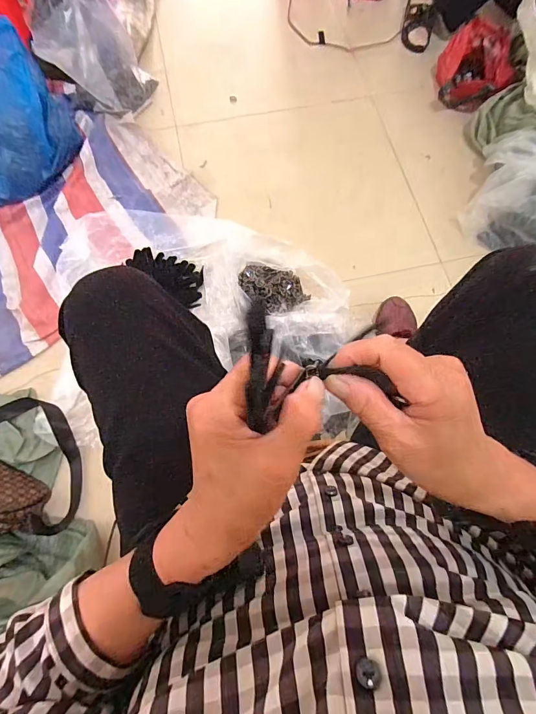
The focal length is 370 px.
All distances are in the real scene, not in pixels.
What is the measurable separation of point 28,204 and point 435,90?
1227mm

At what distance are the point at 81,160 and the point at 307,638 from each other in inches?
45.80

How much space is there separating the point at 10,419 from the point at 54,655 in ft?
2.333

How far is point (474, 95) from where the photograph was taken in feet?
3.414

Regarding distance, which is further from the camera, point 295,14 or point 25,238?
point 295,14

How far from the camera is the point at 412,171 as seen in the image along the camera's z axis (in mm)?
1086

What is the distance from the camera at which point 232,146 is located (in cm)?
108.3

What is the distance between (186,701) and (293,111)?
1.334m

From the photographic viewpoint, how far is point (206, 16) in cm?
129.7

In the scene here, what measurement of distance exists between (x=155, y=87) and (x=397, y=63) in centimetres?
77.2

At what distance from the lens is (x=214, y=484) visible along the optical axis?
0.199 meters

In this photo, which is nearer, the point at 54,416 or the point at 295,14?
the point at 54,416

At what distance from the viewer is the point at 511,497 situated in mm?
225

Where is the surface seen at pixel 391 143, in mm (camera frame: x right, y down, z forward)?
(375, -647, 1111)

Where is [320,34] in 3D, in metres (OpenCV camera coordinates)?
(0.179, -1.097, 1.249)

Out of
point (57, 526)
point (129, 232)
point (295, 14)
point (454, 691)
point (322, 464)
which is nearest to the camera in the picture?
point (454, 691)

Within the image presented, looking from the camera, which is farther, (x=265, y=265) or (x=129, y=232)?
(x=129, y=232)

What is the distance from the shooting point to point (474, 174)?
41.56 inches

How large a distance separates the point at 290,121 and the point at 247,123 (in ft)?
0.440

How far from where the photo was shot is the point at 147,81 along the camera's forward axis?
1111 mm

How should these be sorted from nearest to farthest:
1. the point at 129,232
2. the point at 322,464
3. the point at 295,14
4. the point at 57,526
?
1. the point at 322,464
2. the point at 57,526
3. the point at 129,232
4. the point at 295,14

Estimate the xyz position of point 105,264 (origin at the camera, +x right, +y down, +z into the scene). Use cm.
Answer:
(-40.8, -23.3, 92.2)

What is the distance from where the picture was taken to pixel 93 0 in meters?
0.935
